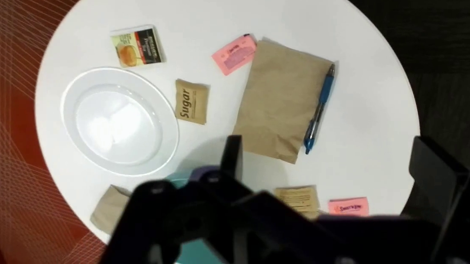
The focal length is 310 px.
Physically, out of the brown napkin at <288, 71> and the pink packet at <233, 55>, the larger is the brown napkin.
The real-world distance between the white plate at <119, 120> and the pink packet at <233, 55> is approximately 206 millimeters.
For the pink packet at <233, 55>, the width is 34 millimeters.
